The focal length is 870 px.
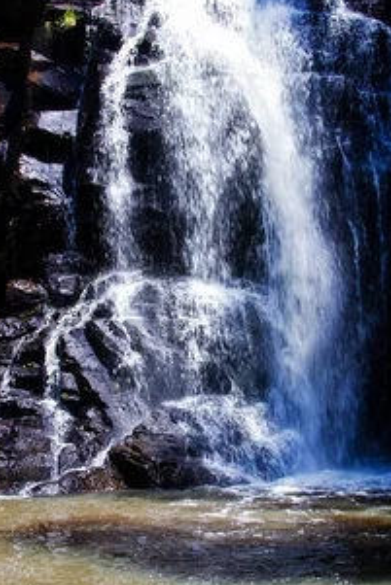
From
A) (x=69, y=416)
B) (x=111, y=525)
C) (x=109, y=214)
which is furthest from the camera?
(x=109, y=214)

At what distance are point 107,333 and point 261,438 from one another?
2567 millimetres

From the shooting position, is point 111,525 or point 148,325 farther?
point 148,325

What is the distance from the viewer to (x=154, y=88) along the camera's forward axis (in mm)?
14644

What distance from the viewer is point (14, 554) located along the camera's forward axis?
22.3 feet

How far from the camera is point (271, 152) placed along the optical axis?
14300 mm

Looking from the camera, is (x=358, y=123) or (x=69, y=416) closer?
(x=69, y=416)

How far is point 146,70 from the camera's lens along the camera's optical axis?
585 inches

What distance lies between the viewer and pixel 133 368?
1199 centimetres

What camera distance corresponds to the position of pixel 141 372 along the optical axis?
12.0 metres

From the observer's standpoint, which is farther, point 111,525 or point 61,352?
point 61,352

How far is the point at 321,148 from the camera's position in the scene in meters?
14.3

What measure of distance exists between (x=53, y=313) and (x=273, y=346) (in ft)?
10.6

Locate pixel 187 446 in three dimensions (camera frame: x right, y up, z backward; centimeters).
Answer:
(-9, -190, -1083)

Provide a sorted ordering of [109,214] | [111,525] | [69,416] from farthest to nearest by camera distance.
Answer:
[109,214] > [69,416] > [111,525]

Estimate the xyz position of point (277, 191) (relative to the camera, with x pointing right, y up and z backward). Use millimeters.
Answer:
(1321, 1633, -14037)

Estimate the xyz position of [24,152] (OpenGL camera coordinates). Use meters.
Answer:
(-2.75, 2.26, -14.23)

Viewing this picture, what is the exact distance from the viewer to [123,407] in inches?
456

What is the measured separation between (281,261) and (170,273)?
68.4 inches

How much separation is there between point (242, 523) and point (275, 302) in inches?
222

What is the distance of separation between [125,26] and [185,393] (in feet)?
24.1

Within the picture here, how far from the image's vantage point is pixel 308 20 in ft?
51.9

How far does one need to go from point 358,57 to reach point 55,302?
681cm
